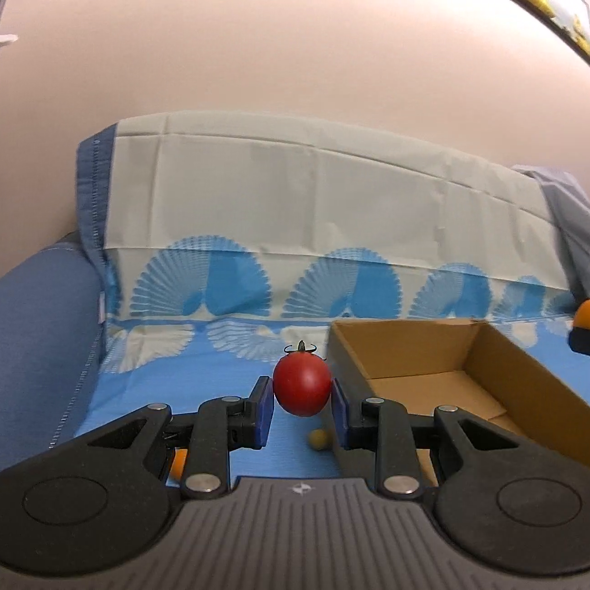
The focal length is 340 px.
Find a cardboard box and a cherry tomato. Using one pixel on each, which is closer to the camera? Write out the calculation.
Cardboard box: at (425, 365), depth ~ 52.3 cm
Cherry tomato: at (302, 377), depth ~ 14.2 cm
Depths: 14.2 < 52.3
Closer: cherry tomato
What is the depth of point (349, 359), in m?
0.373
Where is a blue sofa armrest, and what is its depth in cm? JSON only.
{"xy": [24, 341], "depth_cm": 28.5}
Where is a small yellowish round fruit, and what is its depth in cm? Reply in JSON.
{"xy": [319, 439], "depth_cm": 40.8}
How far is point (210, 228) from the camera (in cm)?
59.6
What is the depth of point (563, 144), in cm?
93.6
